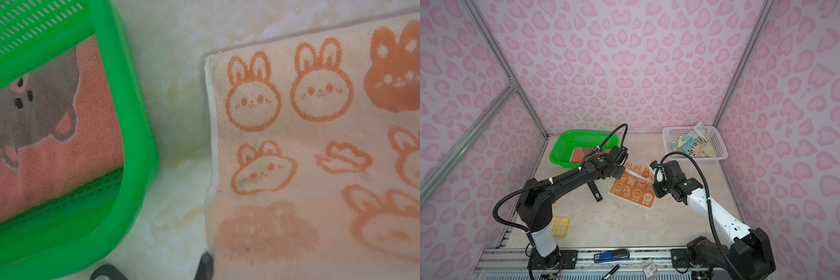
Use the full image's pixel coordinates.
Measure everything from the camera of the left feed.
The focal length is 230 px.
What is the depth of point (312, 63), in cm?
20.1
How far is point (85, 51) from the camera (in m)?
0.233
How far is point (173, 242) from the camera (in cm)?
22.5
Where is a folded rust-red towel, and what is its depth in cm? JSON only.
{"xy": [30, 159], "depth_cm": 24.7}
